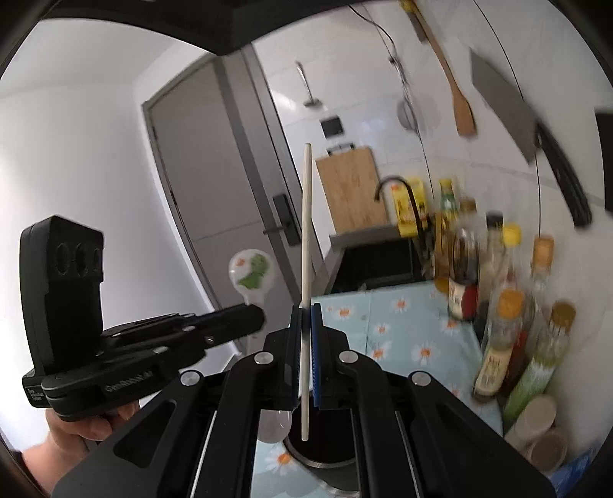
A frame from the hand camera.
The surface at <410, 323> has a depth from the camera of 19in.
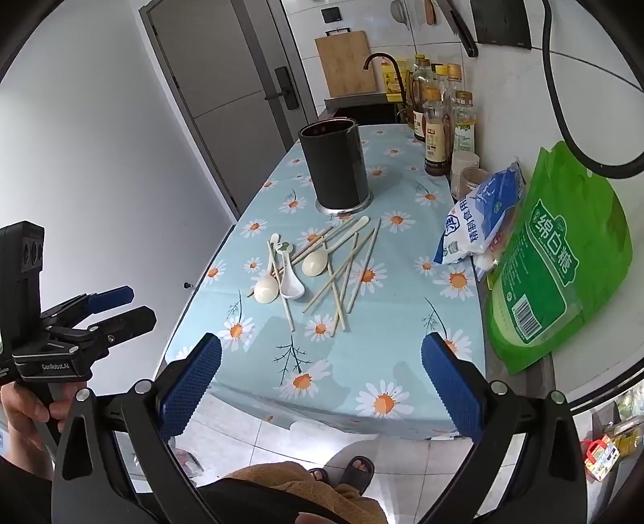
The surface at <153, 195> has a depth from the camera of 51in.
